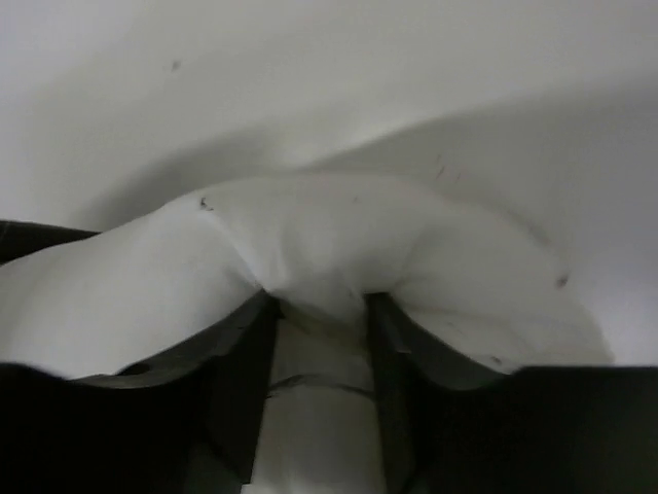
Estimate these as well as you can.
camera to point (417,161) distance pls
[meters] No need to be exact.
0.33 m
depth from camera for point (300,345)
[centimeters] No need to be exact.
15 cm
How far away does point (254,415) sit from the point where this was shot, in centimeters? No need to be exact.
11 cm
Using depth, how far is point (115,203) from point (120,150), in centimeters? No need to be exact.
7 cm
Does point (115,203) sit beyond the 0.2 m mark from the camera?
yes
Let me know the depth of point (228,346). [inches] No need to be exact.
3 in
